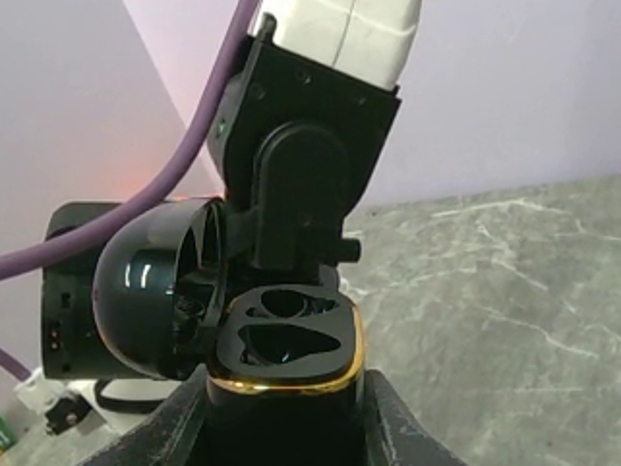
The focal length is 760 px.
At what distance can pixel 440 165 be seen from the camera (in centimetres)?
87.0

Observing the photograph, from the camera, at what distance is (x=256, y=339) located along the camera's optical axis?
0.121m

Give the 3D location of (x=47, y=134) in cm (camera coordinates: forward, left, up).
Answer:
(89.6, 30.5, 11.3)

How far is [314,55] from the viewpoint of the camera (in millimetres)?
278

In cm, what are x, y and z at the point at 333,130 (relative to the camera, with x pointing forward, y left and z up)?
(28.5, -0.9, 3.8)

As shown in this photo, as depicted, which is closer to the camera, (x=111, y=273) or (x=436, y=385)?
(x=111, y=273)

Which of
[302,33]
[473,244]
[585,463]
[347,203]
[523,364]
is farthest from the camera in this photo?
[473,244]

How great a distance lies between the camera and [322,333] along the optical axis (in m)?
0.121

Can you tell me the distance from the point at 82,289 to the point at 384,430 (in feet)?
0.694

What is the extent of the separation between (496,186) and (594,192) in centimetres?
15.6

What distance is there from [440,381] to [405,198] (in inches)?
15.78

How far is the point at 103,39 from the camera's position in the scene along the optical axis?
0.960 meters

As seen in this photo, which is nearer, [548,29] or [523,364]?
[523,364]

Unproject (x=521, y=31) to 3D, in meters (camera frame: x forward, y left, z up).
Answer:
(0.742, -0.204, 0.193)

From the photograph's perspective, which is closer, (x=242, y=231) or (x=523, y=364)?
(x=242, y=231)

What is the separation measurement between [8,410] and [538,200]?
1.944 feet

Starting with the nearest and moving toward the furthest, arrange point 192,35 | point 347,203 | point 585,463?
point 347,203 → point 585,463 → point 192,35

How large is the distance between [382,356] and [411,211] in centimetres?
27.1

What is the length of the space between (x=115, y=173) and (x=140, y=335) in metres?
0.895

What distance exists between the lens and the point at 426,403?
1.719ft

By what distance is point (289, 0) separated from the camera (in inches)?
10.78

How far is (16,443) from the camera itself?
2.385ft

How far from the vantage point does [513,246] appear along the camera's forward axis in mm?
675
